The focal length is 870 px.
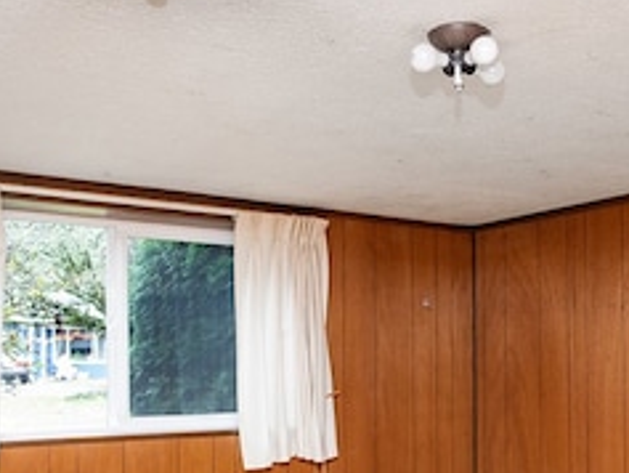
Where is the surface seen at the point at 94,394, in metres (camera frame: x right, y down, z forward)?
(-0.89, 0.65, 3.55)

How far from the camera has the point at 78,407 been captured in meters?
3.51

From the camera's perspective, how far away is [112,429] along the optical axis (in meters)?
3.54

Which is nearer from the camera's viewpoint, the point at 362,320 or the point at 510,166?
the point at 510,166

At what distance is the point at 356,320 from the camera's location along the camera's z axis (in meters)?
4.24

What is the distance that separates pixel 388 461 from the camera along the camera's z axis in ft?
13.8

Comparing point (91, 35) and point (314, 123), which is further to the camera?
point (314, 123)

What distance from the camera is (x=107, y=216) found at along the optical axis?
3.68 meters

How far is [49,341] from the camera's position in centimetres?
351

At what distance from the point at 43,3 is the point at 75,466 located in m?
2.04

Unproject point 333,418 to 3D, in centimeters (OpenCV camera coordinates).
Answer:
(9, 85, 400)

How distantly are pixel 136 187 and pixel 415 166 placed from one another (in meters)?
1.15

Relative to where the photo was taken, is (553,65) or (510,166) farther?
(510,166)

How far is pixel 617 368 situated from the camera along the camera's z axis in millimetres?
3825

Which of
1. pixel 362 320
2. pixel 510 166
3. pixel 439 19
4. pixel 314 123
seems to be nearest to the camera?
pixel 439 19

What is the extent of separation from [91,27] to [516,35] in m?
0.96

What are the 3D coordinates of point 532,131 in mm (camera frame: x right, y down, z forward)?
(708, -330, 2861)

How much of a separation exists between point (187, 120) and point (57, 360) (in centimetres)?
127

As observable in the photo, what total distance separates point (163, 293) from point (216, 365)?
39cm

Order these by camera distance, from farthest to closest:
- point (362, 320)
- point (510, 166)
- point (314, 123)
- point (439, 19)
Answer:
point (362, 320) > point (510, 166) > point (314, 123) > point (439, 19)

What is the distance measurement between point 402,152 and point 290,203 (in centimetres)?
98

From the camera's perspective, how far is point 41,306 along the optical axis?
352cm

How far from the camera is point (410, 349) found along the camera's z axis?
14.4ft
